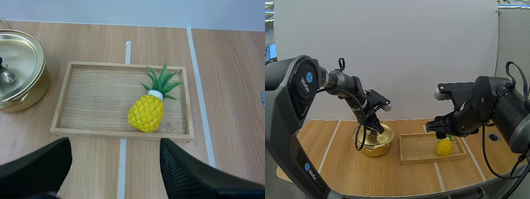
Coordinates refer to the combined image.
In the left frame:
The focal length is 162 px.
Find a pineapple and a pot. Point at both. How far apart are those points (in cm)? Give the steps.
Pineapple: pixel (146, 113), depth ≈ 26.5 cm
Pot: pixel (18, 70), depth ≈ 28.7 cm
Difference in the image plane ≈ 23.8 cm
Depth difference = 28.7 - 26.5 = 2.2 cm
Distance = √(difference in the image plane² + depth difference²) = √(23.8² + 2.2²) = 23.9 cm
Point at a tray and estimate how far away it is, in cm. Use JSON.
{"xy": [120, 133], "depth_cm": 29.6}
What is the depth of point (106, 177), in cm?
28.2
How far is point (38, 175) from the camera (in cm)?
7.9
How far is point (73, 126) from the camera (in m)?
0.31
